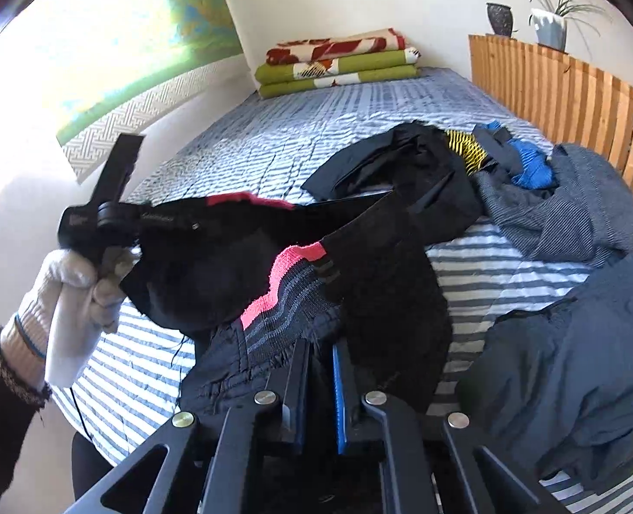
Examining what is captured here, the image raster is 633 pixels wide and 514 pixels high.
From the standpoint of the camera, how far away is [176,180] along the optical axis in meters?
0.75

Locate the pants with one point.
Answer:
[276,288]

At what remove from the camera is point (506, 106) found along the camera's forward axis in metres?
0.68

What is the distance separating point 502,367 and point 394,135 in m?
0.40

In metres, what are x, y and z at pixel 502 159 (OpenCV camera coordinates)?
(0.308, -0.167, 0.341)

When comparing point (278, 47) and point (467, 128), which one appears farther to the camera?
point (278, 47)

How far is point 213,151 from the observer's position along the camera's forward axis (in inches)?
32.56

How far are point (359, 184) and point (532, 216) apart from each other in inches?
10.58

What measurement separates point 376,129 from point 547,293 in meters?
0.55

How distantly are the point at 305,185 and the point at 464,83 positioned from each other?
1170 mm

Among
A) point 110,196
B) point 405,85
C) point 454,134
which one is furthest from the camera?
point 405,85

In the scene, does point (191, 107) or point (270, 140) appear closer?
point (270, 140)

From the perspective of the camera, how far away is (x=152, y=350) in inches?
12.47

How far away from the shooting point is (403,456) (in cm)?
4.9

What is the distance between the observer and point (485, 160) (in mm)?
376

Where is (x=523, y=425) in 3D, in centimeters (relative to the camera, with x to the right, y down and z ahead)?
(14.1, 11.1, 11.0)

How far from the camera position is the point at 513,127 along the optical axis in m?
0.50

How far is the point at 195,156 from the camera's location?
86.3 centimetres

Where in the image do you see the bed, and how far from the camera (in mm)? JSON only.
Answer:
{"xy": [276, 150], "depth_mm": 656}
